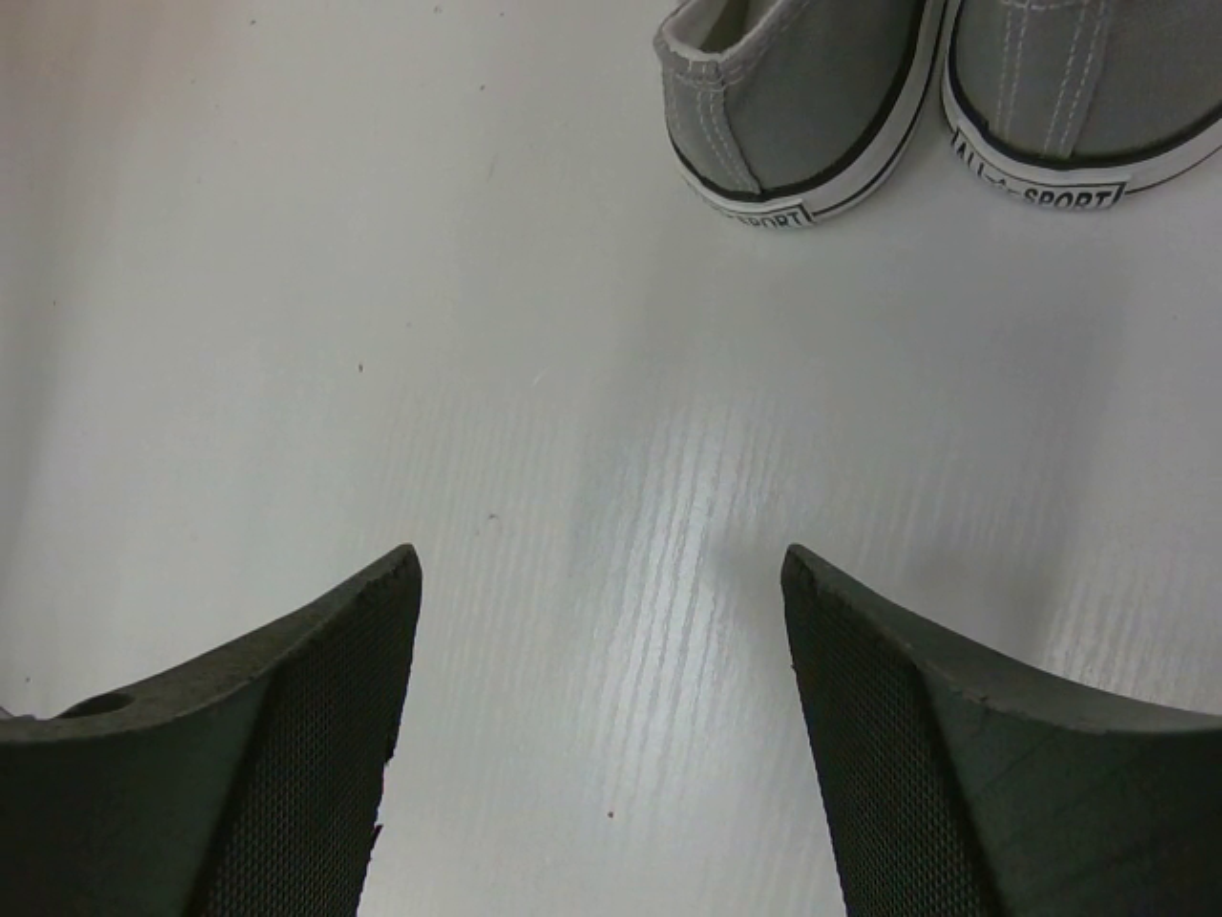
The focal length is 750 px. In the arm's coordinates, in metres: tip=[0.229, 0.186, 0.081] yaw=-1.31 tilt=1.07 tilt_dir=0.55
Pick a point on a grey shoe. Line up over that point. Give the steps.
Grey shoe: pixel (1083, 104)
Spot straight below the gripper: (713, 562)
Offset right in the picture ≈ 0.092 m
Offset up in the picture ≈ 0.086 m
Picture right, in the arm's axes = (cos(yaw), sin(yaw)) = (cos(-1.31), sin(-1.31)) = (0.258, -0.966)
Picture up, in the arm's axes = (-sin(yaw), cos(yaw)) = (0.966, 0.258)
Move = offset right × picture right + offset up × picture up = 0.092 × (0.258, -0.966) + 0.086 × (0.966, 0.258) = (0.107, -0.067) m
Target = tip + move = (0.229, 0.186) + (0.107, -0.067) = (0.336, 0.119) m
Distance to move = √(0.107² + (-0.067)²) = 0.126 m
Lined up before the move (within 0.02 m)? 0.126 ≥ 0.02, so no
